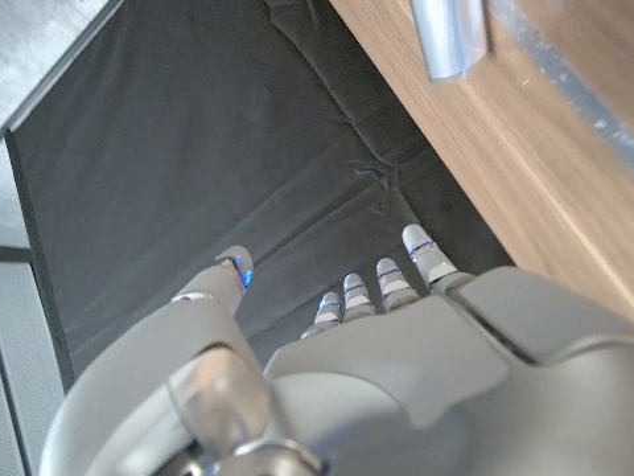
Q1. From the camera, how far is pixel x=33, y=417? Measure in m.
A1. 1.073 m

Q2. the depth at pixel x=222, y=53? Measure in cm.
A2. 63.7 cm

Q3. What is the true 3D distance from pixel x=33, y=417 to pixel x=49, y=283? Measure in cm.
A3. 78.2 cm

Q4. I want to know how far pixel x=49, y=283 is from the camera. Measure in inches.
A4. 27.0 in

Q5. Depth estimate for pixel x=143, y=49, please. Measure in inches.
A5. 27.9 in

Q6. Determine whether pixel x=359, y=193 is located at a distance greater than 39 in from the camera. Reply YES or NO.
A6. NO

